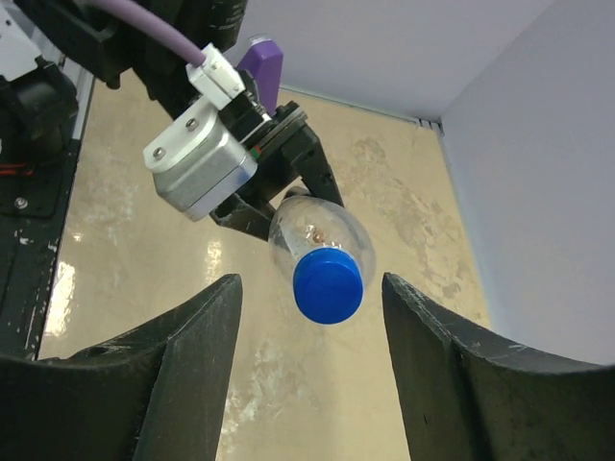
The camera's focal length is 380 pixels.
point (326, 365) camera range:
21.5 inches
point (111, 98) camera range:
23.3 inches
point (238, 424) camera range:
18.4 inches
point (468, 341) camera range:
3.2 inches
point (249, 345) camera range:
20.3 inches
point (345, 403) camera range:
21.0 inches
